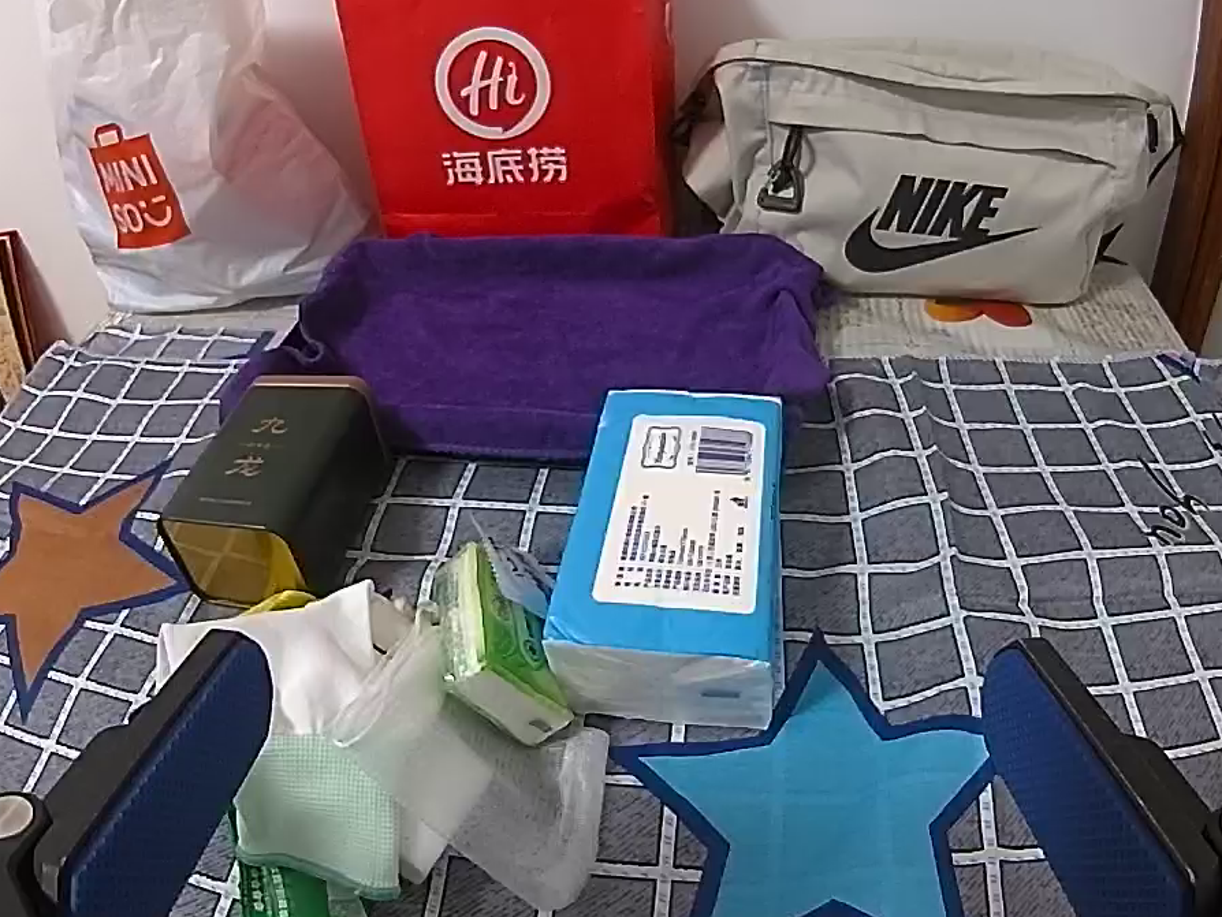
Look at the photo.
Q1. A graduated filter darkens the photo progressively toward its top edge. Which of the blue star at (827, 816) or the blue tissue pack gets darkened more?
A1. the blue tissue pack

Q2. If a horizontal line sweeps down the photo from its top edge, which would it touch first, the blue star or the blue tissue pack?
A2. the blue tissue pack

